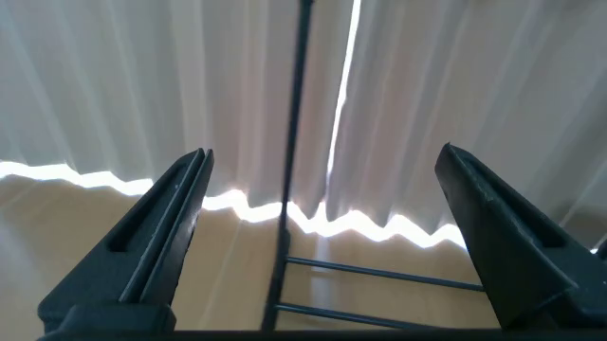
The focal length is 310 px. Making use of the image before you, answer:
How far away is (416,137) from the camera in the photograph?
96.3 cm

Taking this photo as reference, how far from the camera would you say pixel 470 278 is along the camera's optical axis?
958 mm

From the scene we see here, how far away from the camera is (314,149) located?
40.76 inches

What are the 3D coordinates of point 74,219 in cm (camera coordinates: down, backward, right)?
(15.8, -97.9, -71.8)

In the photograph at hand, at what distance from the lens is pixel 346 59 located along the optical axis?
33.57 inches

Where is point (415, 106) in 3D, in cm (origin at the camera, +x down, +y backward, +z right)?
(-18.5, -90.1, 33.7)

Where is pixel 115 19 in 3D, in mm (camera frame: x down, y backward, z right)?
(-433, -885, -531)

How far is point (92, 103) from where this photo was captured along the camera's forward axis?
1.06 metres

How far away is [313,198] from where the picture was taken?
44.42 inches

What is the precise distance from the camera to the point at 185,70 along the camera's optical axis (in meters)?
0.94

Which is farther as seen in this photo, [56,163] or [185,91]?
[56,163]

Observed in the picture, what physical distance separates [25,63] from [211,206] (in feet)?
2.51

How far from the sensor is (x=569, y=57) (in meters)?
0.77

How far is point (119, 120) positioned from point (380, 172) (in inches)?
36.60

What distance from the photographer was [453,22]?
76.8cm

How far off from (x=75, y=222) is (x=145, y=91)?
47.1cm

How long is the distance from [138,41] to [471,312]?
4.080 ft

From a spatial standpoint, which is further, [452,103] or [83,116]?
[83,116]

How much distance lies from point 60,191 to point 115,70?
1.547 ft

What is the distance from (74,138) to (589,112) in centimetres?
165.4
